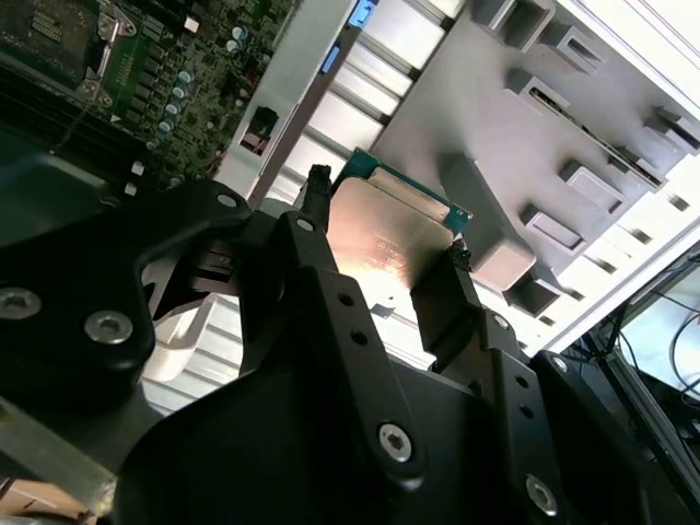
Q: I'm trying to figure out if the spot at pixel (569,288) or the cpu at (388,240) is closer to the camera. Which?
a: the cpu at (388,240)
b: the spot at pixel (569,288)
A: a: the cpu at (388,240)
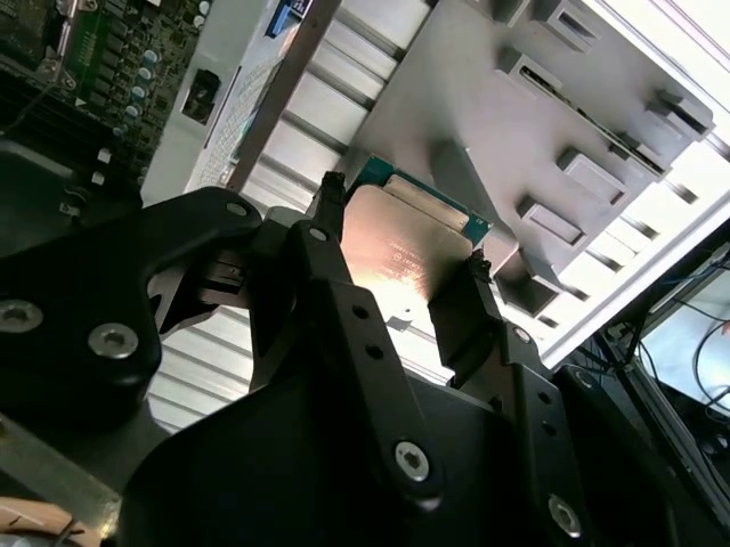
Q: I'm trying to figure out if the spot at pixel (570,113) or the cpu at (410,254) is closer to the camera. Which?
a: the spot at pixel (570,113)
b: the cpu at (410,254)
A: b: the cpu at (410,254)
